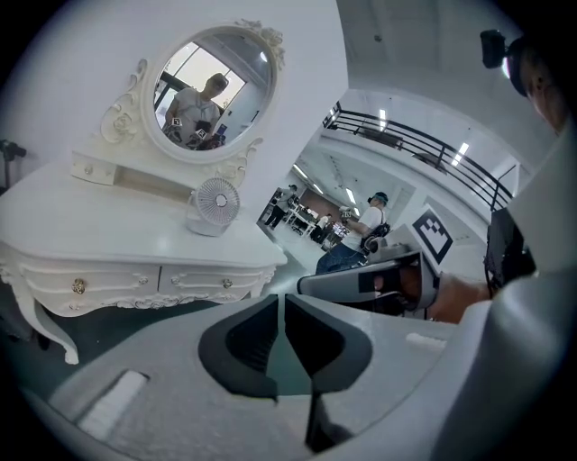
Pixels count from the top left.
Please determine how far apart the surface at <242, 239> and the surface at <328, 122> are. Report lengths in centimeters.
386.6

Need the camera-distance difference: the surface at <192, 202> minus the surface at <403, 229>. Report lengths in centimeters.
21.1

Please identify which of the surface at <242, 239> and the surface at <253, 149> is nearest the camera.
surface at <242, 239>

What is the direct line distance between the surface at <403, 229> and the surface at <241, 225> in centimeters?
63.7

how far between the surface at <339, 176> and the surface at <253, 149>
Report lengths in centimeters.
413.1

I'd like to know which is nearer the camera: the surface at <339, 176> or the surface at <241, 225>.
surface at <241, 225>

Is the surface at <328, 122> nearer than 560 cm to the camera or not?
Yes

